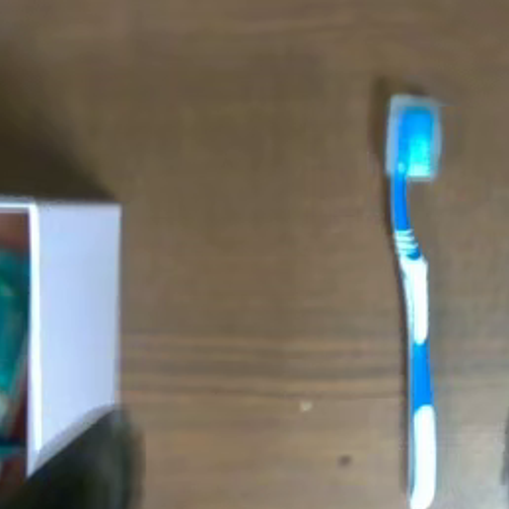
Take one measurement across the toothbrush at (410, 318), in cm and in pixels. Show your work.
Real size ≈ 19.5 cm
Edge pixels: (408, 507), (414, 97)
Size in the image = √((414 − 408)² + (507 − 97)²) = 410 px
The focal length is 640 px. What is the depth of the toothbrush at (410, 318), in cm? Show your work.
Depth = focal length × real size / size in the image = 640 × 19.5 / 410 = 30.4 cm
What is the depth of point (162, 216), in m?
0.308
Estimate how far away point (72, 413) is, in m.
0.254
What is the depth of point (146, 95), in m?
0.309
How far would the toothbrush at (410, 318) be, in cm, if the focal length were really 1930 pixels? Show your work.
Depth = focal length × real size / size in the image = 1930 × 19.5 / 410 = 91.8 cm
